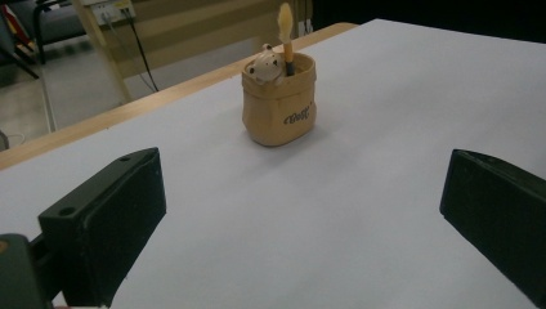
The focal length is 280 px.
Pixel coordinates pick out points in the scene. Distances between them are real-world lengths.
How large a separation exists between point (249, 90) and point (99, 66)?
9.875 feet

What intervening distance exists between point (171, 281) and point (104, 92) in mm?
2431

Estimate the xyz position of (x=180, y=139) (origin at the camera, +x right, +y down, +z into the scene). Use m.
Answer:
(-0.112, -0.018, 0.340)

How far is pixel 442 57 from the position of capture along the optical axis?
0.440 m

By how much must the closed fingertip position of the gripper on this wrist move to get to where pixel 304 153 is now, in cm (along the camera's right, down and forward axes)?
(2.3, -0.3, 18.5)

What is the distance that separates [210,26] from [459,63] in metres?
1.391

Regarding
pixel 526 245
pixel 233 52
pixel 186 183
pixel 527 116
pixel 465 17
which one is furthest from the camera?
pixel 233 52

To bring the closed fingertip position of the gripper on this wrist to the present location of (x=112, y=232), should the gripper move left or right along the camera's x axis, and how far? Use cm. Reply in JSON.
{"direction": "left", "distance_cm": 4.8}

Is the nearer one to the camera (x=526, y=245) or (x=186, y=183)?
(x=526, y=245)

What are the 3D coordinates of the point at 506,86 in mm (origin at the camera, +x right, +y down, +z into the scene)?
(299, -87, 355)

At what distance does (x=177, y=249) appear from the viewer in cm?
22.2

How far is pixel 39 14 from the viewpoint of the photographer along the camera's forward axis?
296.4 cm

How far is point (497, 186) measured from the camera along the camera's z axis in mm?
73

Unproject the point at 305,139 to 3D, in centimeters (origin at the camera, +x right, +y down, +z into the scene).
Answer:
(3.7, -1.7, 31.5)

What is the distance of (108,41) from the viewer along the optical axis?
1334mm

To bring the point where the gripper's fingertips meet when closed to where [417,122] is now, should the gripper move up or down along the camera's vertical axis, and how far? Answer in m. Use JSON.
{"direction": "up", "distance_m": 0.038}

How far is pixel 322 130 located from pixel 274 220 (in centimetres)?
13.5

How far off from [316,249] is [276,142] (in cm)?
12.7

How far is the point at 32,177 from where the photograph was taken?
1.024 ft

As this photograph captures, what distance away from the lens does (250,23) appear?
1.628 meters

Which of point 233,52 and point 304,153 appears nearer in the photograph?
point 304,153

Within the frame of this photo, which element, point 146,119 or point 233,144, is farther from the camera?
point 146,119

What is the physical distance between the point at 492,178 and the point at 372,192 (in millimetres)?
176

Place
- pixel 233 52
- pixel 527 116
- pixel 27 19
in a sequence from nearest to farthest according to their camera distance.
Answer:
pixel 527 116
pixel 233 52
pixel 27 19

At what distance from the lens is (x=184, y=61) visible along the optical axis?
1.544m

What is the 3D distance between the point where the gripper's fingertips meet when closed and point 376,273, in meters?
0.128

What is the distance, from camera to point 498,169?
0.075 metres
